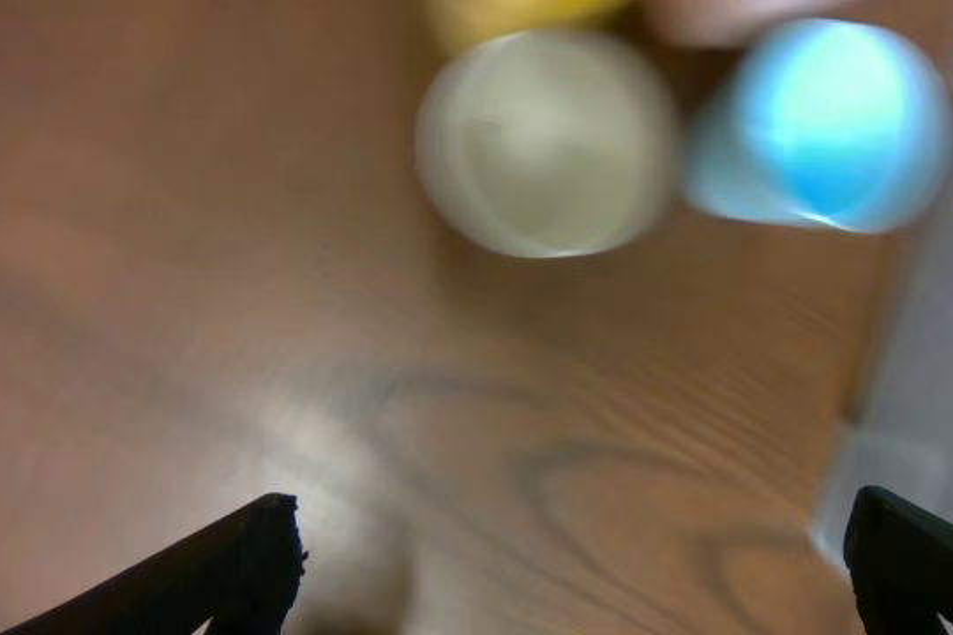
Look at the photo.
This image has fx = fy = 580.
**Which side of the blue cup at (819, 122) needs a block so the pale cup at (544, 143) can't slide sideways into it, left or right, from the camera's view?**
left

**Going straight to the blue cup at (819, 122) from the pale cup at (544, 143), does the wrist move toward the image's left or right side?**
right

